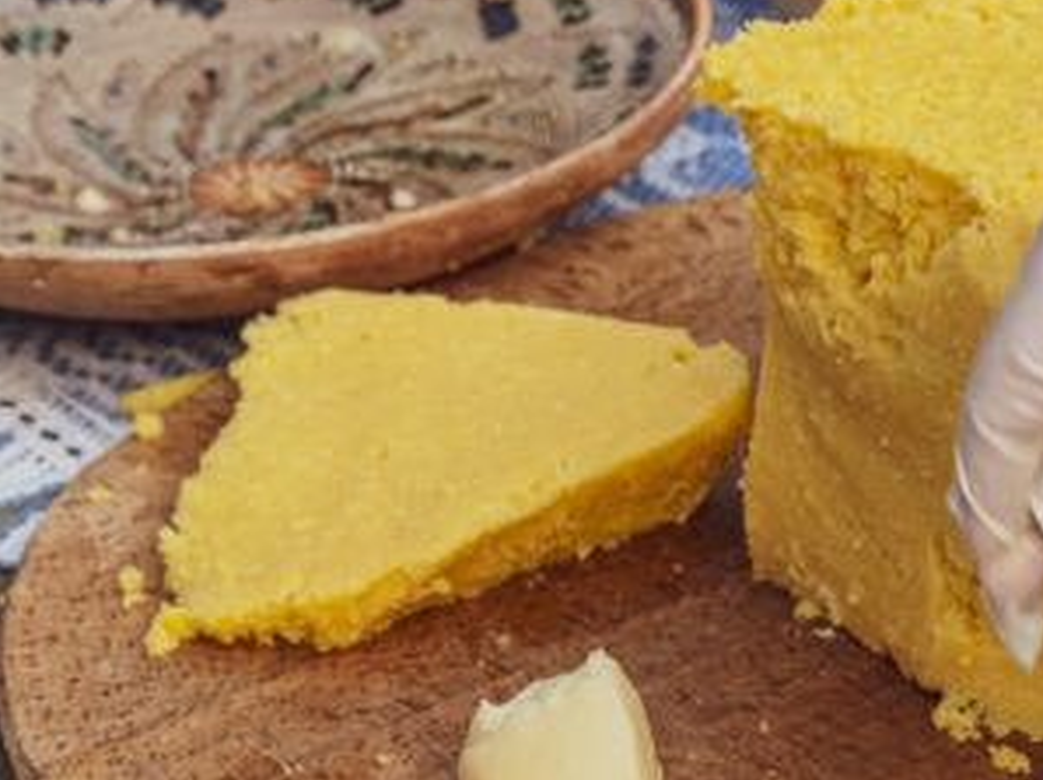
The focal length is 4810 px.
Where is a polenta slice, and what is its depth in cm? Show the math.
Pixel: (432, 459)
Edge pixels: (166, 543), (740, 369)
Size in the image = sqrt((740 - 166)**2 + (543 - 369)**2) = 600 px
True size ~ 15.4 cm
Distance = focal length * true size / size in the image = 4810 * 15.4 / 600 = 123.5 cm
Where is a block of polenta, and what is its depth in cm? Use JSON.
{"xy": [939, 250], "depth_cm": 114.6}
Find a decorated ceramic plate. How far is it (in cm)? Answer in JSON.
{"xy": [232, 103], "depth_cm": 142.2}
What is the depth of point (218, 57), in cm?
144.4
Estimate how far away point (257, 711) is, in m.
1.17
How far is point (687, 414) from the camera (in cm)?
123.8
